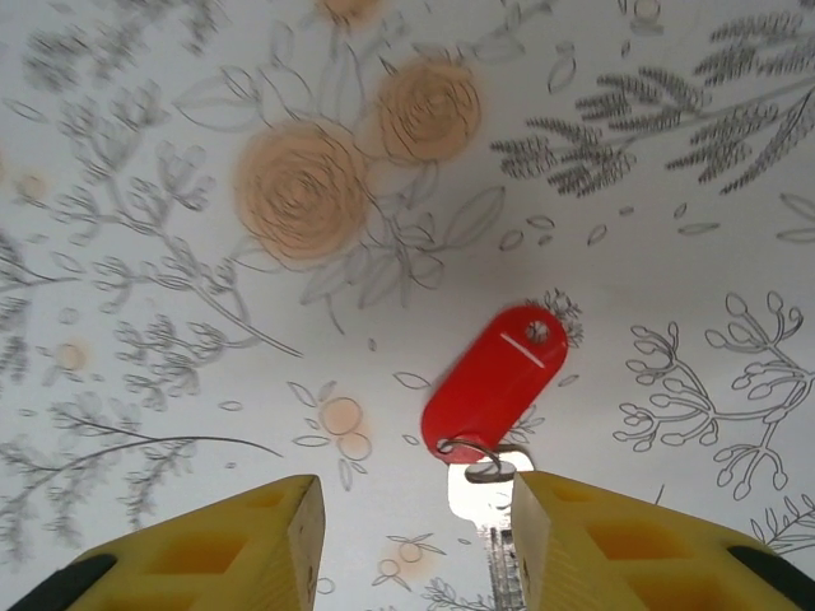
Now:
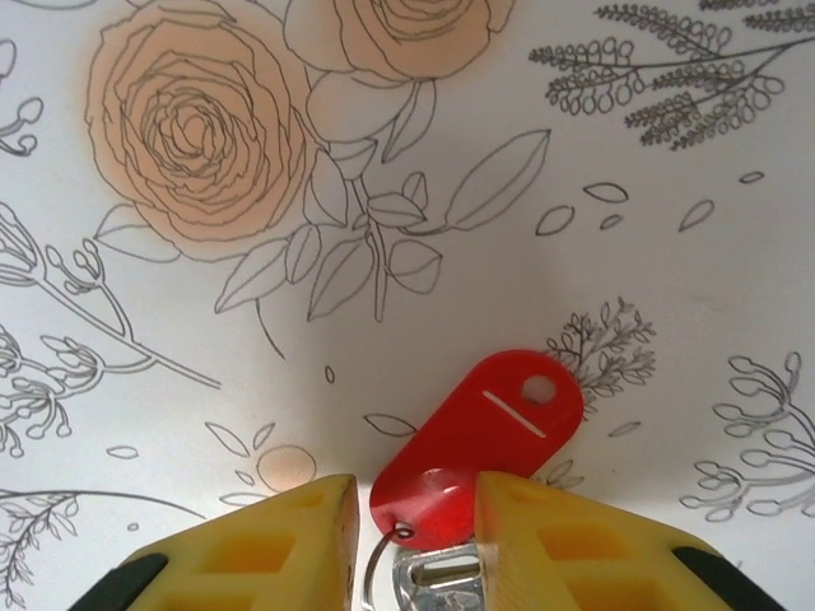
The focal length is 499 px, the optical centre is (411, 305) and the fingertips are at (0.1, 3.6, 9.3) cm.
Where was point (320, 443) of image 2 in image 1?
[365, 395]
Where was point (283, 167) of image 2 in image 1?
[348, 212]
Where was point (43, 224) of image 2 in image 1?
[202, 250]
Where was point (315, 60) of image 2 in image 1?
[369, 152]
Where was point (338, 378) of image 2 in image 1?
[378, 348]
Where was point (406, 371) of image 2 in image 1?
[423, 341]
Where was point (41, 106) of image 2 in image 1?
[212, 182]
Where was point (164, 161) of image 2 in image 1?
[279, 210]
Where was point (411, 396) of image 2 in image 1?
[427, 359]
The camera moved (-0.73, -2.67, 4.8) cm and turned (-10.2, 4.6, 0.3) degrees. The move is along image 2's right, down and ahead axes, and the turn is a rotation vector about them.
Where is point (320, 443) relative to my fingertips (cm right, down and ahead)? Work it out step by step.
Same point in image 1: (365, 395)
Lens distortion: small
With the camera's turn undone = (365, 395) rotated by (10.2, -4.6, -0.3) degrees = (325, 306)
Disparity in y = 306 - 443 = -137 px
Pixels from centre = 306 - 305 = 1 px
Depth = (focal length * move down - pixels from centre * move ahead) / disparity = (499 * (-2.67) - 1 * 4.8) / (-137) = (-1332.33 - 4.8) / (-137) = -1337.13 / (-137) = 9.8 cm
Right of the camera = (x - centre x) * depth / focal length = (320 - 411) * 9.8 / 499 = -1.8 cm
Down from the camera = (y - centre y) * depth / focal length = (443 - 305) * 9.8 / 499 = 2.7 cm
From the fingertips = (right, down, depth) - fingertips = (-1.8, 2.7, 9.8) - (0.1, 3.6, 9.3) = (-1.9, -0.9, 0.5) cm
Would closing now pinch that exact spot? maybe
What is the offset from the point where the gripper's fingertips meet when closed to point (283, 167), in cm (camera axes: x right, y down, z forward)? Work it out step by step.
Same point in image 1: (348, 212)
Lens distortion: small
With the camera's turn undone = (348, 212) rotated by (10.2, -4.6, -0.3) degrees = (302, 114)
Disparity in y = 114 - 167 = -53 px
Pixels from centre = 114 - 305 = -191 px
Depth = (focal length * move down - pixels from centre * move ahead) / disparity = (499 * (-2.67) - (-191) * 4.8) / (-53) = (-1332.33 - (-916.8)) / (-53) = -415.53 / (-53) = 7.8 cm
Right of the camera = (x - centre x) * depth / focal length = (283 - 411) * 7.8 / 499 = -2.0 cm
Down from the camera = (y - centre y) * depth / focal length = (167 - 305) * 7.8 / 499 = -2.2 cm
From the fingertips = (right, down, depth) - fingertips = (-2.0, -2.2, 7.8) - (0.1, 3.6, 9.3) = (-2.1, -5.8, -1.5) cm
Would closing now pinch that exact spot? no
